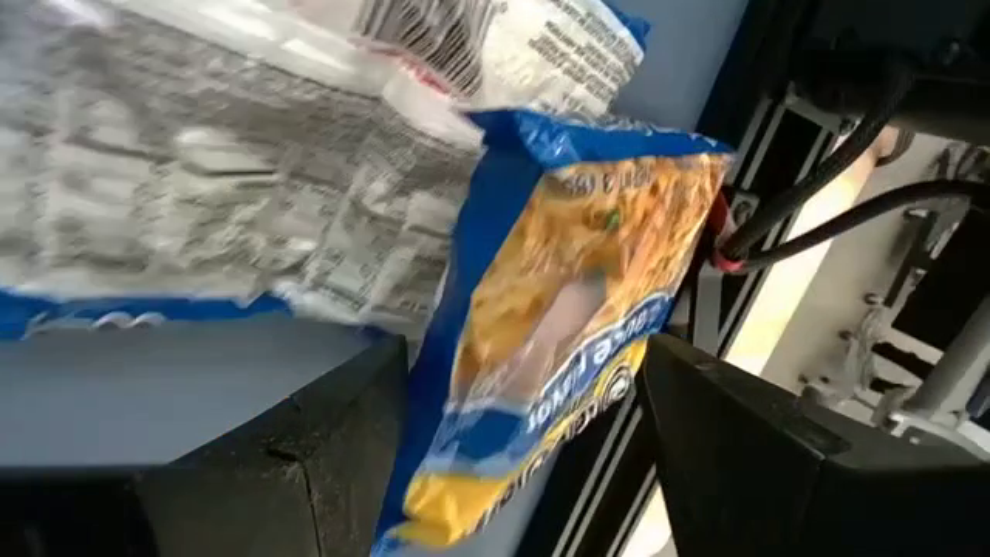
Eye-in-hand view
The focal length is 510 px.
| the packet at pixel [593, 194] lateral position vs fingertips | 1.0 centimeters to the right. |
